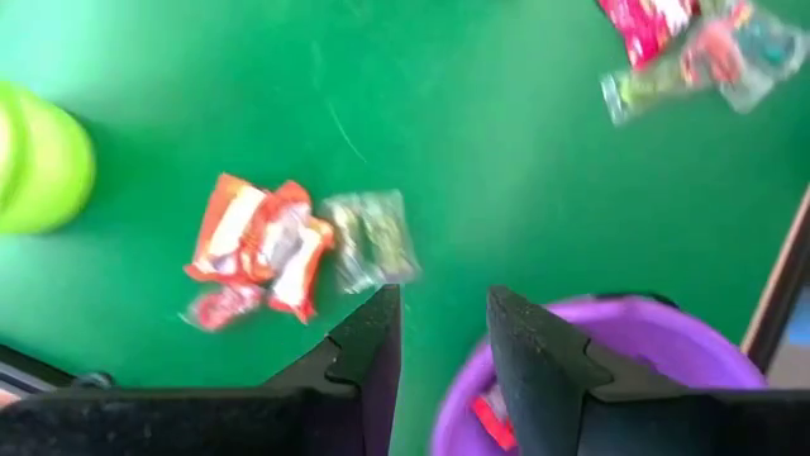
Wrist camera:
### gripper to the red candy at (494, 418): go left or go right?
The red candy at (494, 418)? right.

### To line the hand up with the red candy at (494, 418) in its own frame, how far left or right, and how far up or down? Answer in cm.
Shift 5.0 centimeters to the right and 16.7 centimeters down.

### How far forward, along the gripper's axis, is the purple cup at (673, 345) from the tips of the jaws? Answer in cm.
I'd say 7.1 centimeters.

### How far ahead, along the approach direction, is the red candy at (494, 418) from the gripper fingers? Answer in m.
Close to 0.130 meters.

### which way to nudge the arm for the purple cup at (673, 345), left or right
Pretty sure it's right.

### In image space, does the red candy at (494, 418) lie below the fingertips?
Yes.

